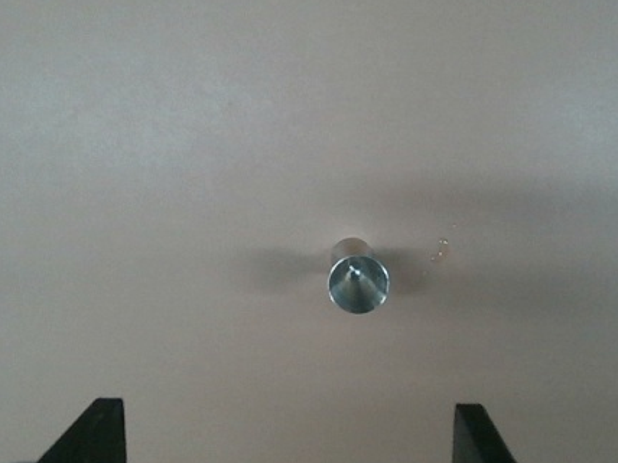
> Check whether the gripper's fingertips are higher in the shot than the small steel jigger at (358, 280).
no
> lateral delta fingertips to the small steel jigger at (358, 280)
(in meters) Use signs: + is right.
0.036
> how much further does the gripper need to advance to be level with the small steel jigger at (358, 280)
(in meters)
0.279
